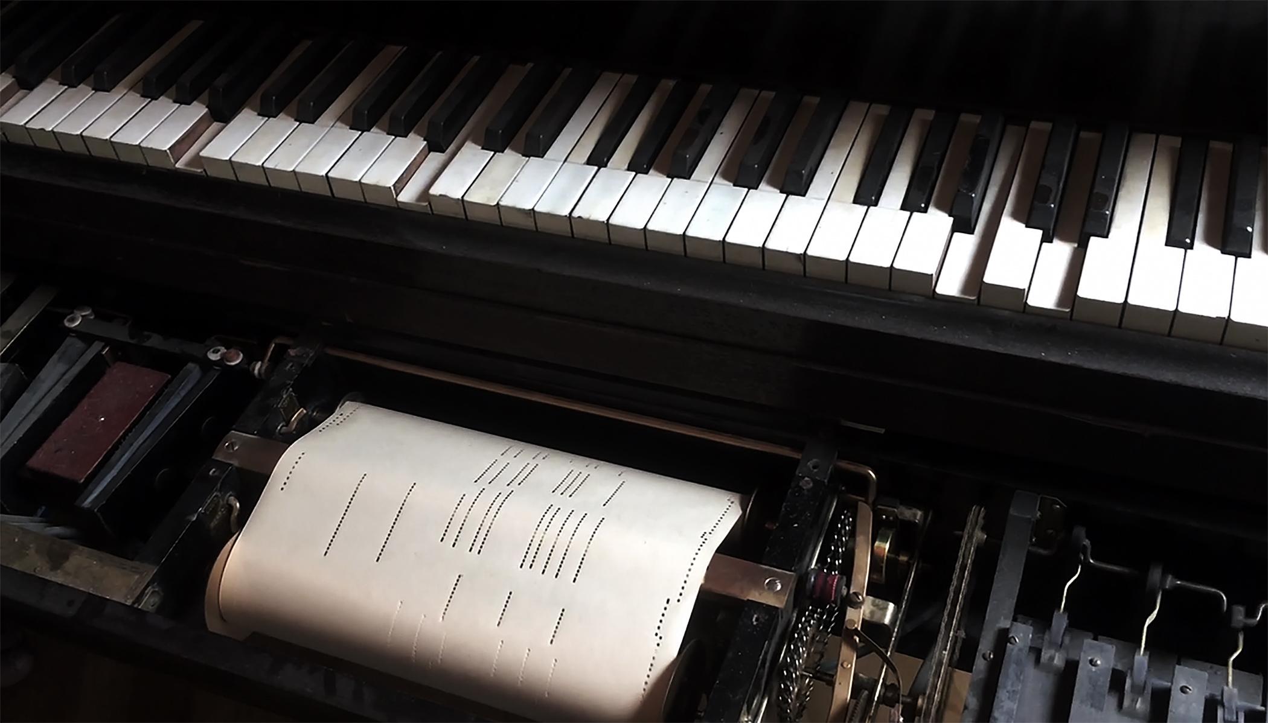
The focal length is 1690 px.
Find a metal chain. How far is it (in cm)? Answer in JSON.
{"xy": [812, 632], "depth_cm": 95.6}
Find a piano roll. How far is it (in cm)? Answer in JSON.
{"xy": [474, 566], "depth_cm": 92.9}
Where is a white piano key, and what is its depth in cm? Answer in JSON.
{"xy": [1207, 257], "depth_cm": 87.7}
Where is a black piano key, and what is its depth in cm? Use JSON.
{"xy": [1053, 178], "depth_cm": 91.9}
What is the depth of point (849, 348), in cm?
93.2
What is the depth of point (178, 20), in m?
1.161
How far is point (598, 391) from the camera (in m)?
1.042
